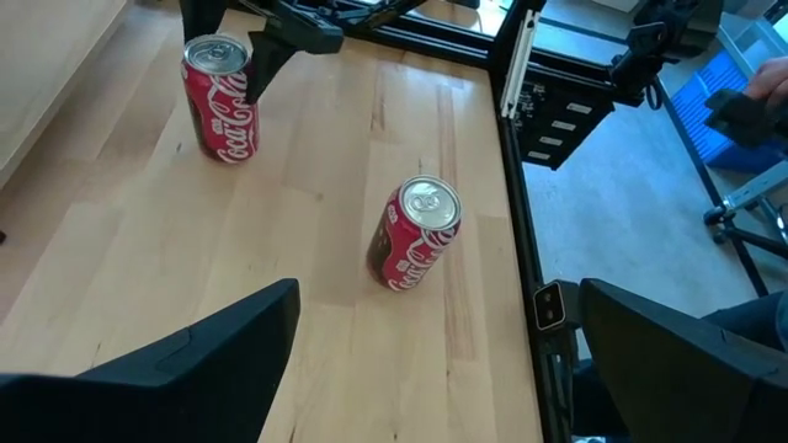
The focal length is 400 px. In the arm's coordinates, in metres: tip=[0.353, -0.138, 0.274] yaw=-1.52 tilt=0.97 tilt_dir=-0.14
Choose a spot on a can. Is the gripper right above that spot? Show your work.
Can: pixel (416, 229)
Where the gripper would land: (320, 430)
Error right in the picture ≈ 0.050 m
Error up in the picture ≈ 0.134 m
Picture right, in the arm's axes = (cos(yaw), sin(yaw)) = (cos(-1.52), sin(-1.52)) = (0.051, -0.999)
Picture up, in the arm's axes = (-sin(yaw), cos(yaw)) = (0.999, 0.051)
Move = error right × picture right + error up × picture up = 0.050 × (0.051, -0.999) + 0.134 × (0.999, 0.051) = (0.136, -0.043) m
Goal = tip + move = (0.353, -0.138) + (0.136, -0.043) = (0.489, -0.181) m
Distance to move = √(0.136² + (-0.043)²) = 0.143 m
Lined up (within 0.02 m)? 0.143 ≥ 0.02, so no
